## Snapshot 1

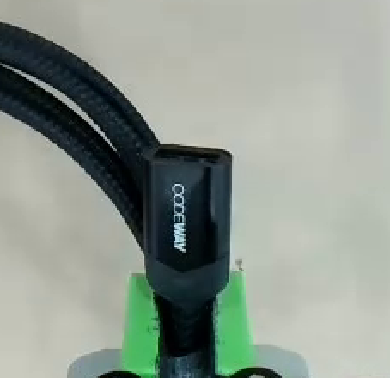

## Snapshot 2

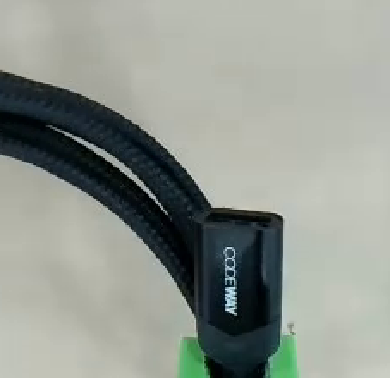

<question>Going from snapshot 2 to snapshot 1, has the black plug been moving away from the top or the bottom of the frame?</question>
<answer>the bottom</answer>
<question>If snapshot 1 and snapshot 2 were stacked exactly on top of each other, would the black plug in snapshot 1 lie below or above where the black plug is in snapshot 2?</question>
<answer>above</answer>
